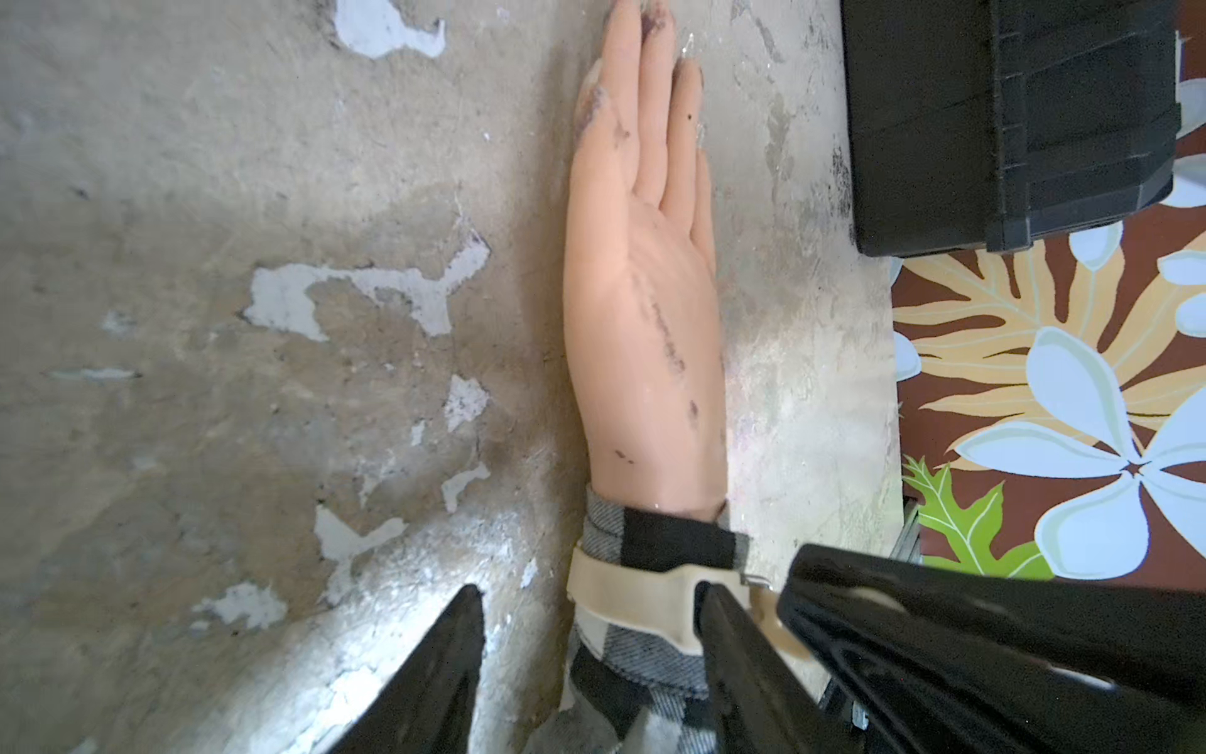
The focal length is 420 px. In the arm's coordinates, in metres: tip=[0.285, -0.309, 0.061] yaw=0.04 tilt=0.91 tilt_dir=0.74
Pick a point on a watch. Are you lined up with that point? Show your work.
Watch: at (627, 577)
Going straight down, the gripper lands at: (486, 553)
Offset right in the picture ~ 0.026 m
Offset up in the picture ~ -0.005 m
Picture right, in the arm's axes = (cos(yaw), sin(yaw)) = (cos(0.04), sin(0.04)) = (0.999, 0.040)
Picture up, in the arm's axes = (-sin(yaw), cos(yaw)) = (-0.040, 0.999)
Move = offset right * picture right + offset up * picture up = 0.026 * (0.999, 0.040) + (-0.005) * (-0.040, 0.999) = (0.026, -0.004) m
New position = tip + move = (0.285, -0.309) + (0.026, -0.004) = (0.311, -0.313) m
Distance to move = sqrt(0.026**2 + (-0.004)**2) = 0.026 m
Lined up (within 0.02 m)? 0.026 >= 0.02, so no
